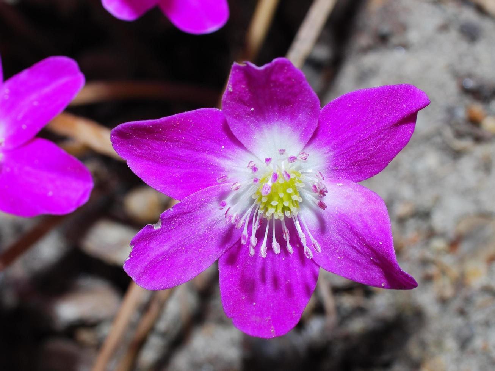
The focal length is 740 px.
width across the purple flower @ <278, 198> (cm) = 2.4
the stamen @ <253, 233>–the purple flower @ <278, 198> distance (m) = 0.004
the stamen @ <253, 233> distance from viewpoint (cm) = 5.4
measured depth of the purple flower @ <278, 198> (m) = 0.056
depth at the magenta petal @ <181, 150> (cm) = 5.1
